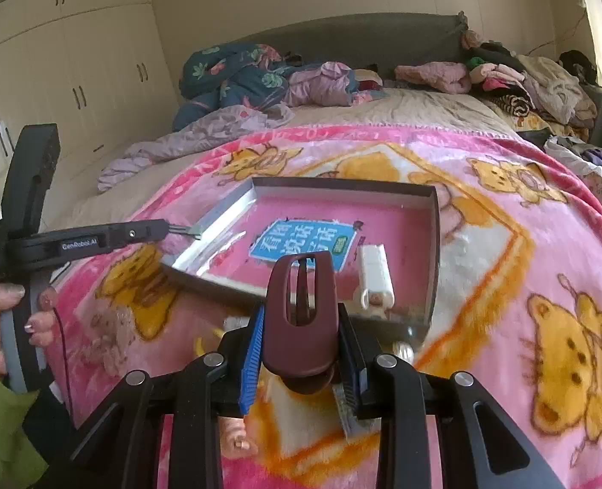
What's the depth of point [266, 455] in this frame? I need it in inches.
Maybe 6.0 inches.
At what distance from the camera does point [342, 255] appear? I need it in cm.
The camera is 29.8 centimeters from point [342, 255].
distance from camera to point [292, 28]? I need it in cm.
Roughly 159.4 centimeters.
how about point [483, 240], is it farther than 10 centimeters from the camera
Yes.
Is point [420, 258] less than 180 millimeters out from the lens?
No.
